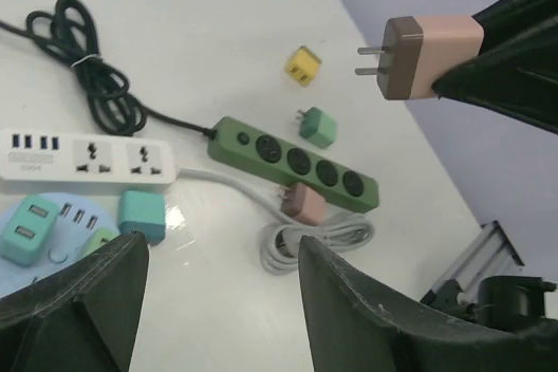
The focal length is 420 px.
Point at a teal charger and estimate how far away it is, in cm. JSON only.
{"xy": [23, 236], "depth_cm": 27.9}
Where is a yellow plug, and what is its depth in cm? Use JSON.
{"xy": [303, 67], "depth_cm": 59.4}
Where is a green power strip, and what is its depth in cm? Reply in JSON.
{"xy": [240, 146], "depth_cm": 46.9}
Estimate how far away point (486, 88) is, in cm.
20.9
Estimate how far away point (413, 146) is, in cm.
70.5
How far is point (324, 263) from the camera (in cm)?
10.9
